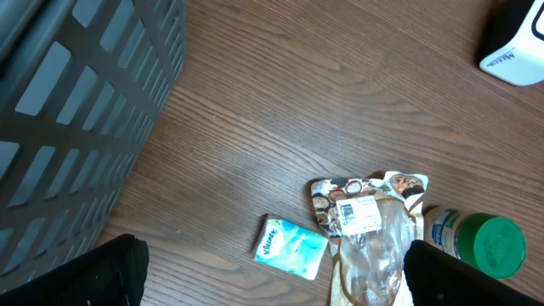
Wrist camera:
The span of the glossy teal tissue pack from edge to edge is 52mm.
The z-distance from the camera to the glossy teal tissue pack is 309mm.
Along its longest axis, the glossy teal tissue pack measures 75mm.
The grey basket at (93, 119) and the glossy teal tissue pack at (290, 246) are 231mm apart.
